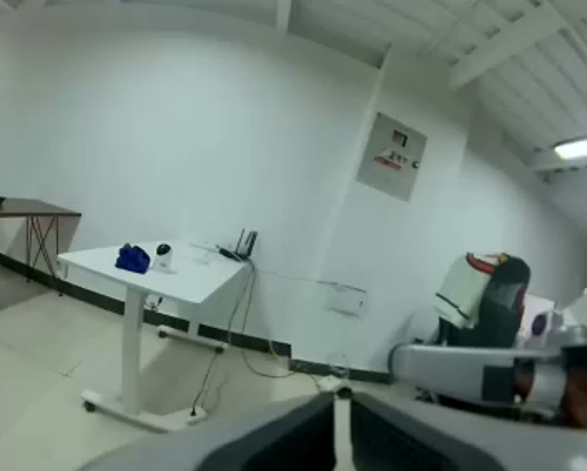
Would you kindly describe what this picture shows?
A wide-angle view of a room with white walls shows a white table holding a blue object and a few small devices, a grey panel on the wall, a chair with something draped over it, and part of a robot arm on the right.
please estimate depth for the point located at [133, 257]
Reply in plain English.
Roughly 85 cm.
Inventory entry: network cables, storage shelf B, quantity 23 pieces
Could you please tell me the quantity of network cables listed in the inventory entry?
The entry lists 23 pieces.
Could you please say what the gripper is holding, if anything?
Nothing that can be seen.
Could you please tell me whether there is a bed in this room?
No, there is no bed in view.
